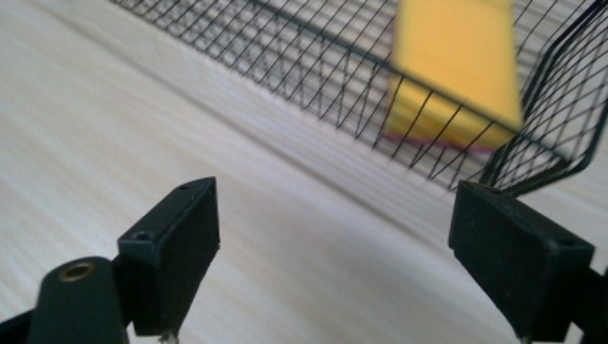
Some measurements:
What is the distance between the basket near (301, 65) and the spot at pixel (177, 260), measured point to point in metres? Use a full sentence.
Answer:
In the real scene, the basket near (301, 65) and the spot at pixel (177, 260) are separated by 0.182 m, point to point.
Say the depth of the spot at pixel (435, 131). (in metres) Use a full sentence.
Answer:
From the lens, the spot at pixel (435, 131) is about 0.168 m away.
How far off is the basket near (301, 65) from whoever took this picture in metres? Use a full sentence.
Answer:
The photo places the basket near (301, 65) at a depth of 0.222 m.
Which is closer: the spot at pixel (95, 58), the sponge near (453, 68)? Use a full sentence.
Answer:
Of the spot at pixel (95, 58) and the sponge near (453, 68), the camera is closer to the sponge near (453, 68).
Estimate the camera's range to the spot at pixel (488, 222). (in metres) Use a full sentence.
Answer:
Seen from the camera, the spot at pixel (488, 222) lies at a depth of 0.079 m.
